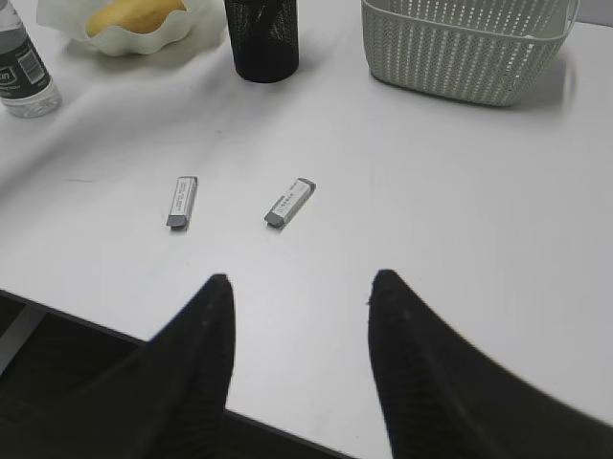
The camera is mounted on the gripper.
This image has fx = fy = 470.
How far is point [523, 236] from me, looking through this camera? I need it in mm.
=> 392 millimeters, roughly.
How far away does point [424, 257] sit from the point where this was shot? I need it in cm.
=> 38.2 centimeters from the camera.
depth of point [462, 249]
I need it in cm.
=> Approximately 38.6 centimeters.
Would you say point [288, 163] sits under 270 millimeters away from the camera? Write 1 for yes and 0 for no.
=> 0
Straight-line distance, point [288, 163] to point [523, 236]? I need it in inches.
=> About 8.5 inches apart.
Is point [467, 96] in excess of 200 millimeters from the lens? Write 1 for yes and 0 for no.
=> 1
